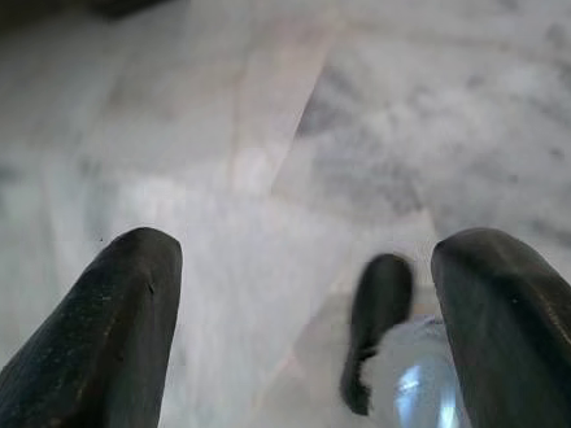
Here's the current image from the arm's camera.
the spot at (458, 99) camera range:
66 cm
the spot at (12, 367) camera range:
6 cm
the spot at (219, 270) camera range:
66 cm
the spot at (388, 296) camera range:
61 cm
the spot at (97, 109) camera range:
74 cm
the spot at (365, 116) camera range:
67 cm
